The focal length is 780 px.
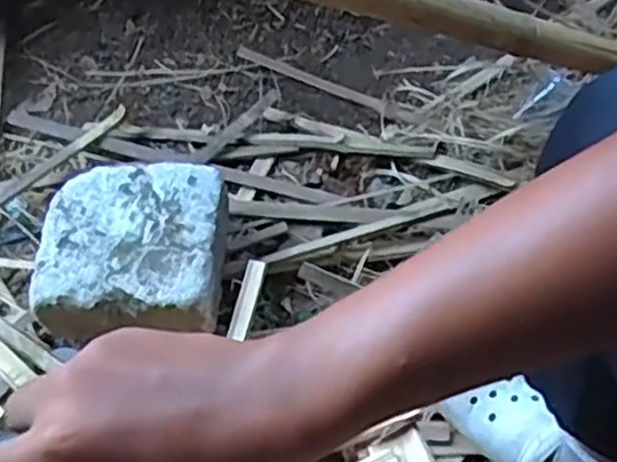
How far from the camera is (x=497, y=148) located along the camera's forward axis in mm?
978

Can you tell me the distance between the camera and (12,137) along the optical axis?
110.5 centimetres

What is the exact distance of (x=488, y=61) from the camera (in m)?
1.038

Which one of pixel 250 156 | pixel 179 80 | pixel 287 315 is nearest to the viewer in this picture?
pixel 287 315

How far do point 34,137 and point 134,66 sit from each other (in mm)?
190

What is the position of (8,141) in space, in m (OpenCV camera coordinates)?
(-0.418, -0.125, 1.100)

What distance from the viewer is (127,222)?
879 mm

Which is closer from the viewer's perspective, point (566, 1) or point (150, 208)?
point (150, 208)

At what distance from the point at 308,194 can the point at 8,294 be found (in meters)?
0.391

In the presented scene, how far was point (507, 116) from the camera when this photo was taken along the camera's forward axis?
1.006 m

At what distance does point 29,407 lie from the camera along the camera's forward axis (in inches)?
12.74

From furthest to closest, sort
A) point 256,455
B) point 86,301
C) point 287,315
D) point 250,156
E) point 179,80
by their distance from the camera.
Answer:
point 179,80 > point 250,156 > point 287,315 > point 86,301 > point 256,455

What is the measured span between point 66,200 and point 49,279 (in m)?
0.104

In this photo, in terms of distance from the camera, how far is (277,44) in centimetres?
119.2

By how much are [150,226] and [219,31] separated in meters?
0.453

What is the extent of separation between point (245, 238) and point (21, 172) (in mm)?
329

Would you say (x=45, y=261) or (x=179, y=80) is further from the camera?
(x=179, y=80)

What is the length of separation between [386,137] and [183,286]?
0.379 meters

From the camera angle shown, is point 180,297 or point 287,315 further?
point 287,315

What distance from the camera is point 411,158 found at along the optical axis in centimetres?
102.0

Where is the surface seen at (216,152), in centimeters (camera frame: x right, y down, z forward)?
(-12.5, -10.7, 107.3)

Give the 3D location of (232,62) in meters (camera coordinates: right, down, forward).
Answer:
(-0.112, -0.251, 1.169)

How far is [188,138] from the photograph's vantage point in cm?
109.0
